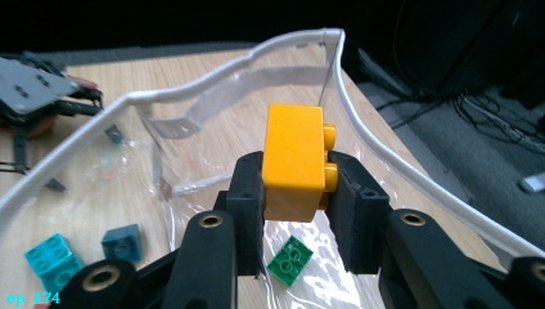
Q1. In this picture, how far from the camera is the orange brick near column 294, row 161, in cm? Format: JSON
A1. {"answer_cm": 9.0}

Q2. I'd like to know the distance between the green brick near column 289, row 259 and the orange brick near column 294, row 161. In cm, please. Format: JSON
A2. {"answer_cm": 23.5}

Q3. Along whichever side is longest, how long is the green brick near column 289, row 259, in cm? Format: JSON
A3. {"answer_cm": 4.3}

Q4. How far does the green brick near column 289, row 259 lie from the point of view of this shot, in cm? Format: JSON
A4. {"answer_cm": 29.8}

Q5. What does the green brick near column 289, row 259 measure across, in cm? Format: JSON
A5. {"answer_cm": 2.9}

